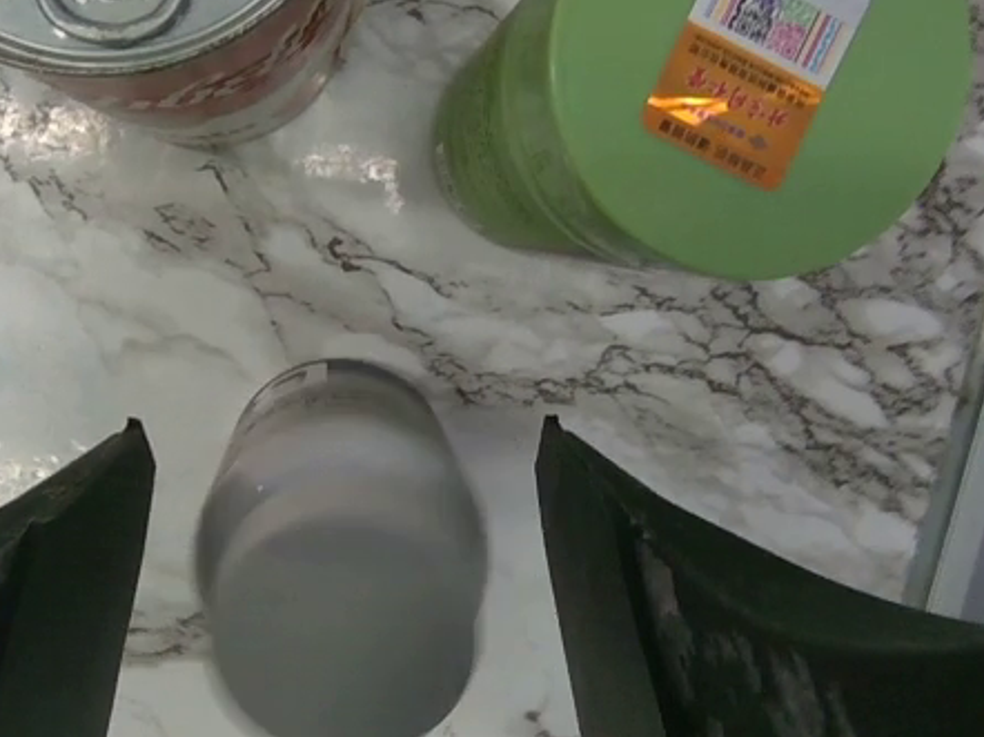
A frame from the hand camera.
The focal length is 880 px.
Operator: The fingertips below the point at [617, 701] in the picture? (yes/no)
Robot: no
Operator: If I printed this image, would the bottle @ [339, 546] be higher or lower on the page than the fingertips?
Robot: lower
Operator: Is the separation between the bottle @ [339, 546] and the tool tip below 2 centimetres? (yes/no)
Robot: no
